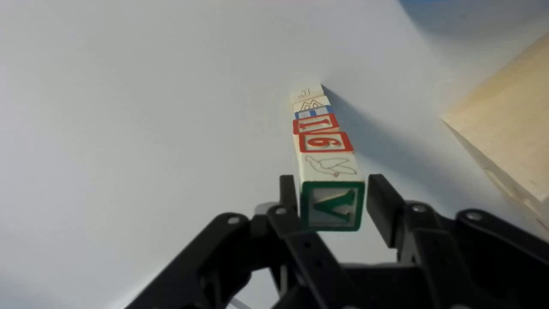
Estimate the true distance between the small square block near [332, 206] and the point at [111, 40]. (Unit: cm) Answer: 25.4 cm
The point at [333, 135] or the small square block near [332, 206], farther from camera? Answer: The point at [333, 135]
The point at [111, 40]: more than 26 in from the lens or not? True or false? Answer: False
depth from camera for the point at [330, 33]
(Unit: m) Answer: 0.282 m
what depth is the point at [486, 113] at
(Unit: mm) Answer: 277 mm
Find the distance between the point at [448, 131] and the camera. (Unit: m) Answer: 0.329 m
